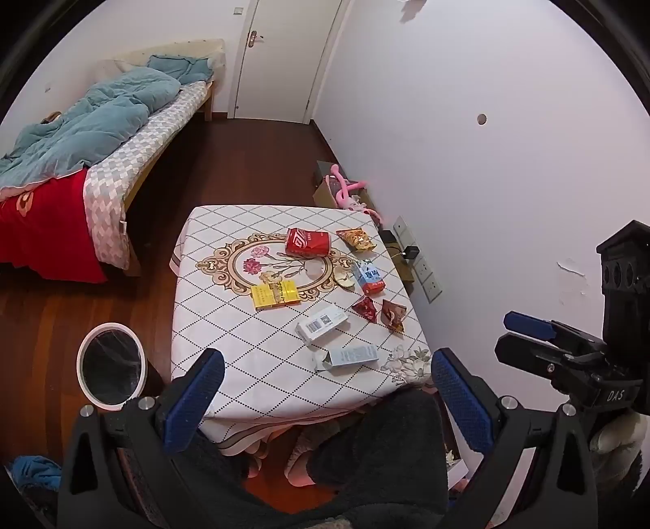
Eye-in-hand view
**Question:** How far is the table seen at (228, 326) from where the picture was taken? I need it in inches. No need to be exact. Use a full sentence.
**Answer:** Seen from the camera, the table seen at (228, 326) lies at a depth of 18 in.

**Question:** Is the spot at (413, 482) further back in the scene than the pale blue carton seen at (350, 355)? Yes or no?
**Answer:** No

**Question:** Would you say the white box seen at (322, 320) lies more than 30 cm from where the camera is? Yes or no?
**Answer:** Yes

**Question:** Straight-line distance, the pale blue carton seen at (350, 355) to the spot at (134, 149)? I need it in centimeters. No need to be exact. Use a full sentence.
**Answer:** From the pale blue carton seen at (350, 355) to the spot at (134, 149) it is 107 cm.

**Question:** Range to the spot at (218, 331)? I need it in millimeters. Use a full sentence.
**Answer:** Along the camera's viewing axis, the spot at (218, 331) is 447 mm out.

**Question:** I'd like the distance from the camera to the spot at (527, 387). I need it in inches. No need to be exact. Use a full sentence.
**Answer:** In this image, the depth of the spot at (527, 387) is roughly 21 in.

